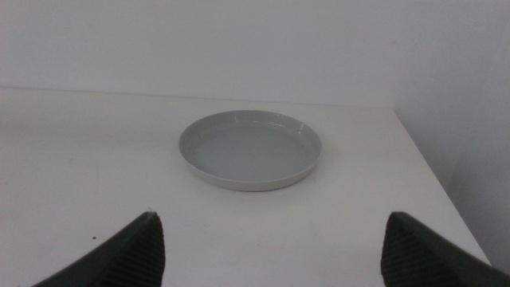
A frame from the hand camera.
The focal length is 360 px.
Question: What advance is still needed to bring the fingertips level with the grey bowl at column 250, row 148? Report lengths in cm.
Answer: 35.0

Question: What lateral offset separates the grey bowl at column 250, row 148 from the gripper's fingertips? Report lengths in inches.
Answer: 0.5 to the left

